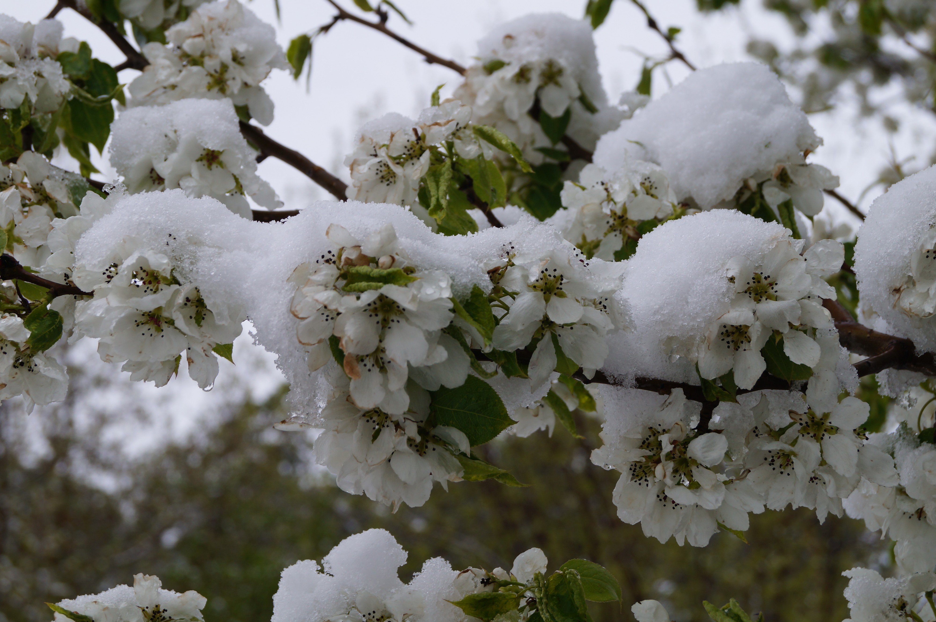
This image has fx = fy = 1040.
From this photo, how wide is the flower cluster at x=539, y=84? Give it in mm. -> A grasp on the flower cluster at x=539, y=84 requires a jaw opening of about 77 mm.
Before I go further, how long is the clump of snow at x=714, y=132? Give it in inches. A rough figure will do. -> The physical length of the clump of snow at x=714, y=132 comes to roughly 4 in.
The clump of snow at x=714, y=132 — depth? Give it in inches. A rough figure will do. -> The camera is separated from the clump of snow at x=714, y=132 by 20 in.
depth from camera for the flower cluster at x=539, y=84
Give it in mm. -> The flower cluster at x=539, y=84 is at a depth of 587 mm.
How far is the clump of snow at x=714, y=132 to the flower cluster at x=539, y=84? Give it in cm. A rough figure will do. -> A straight line from the clump of snow at x=714, y=132 to the flower cluster at x=539, y=84 would be 12 cm long.
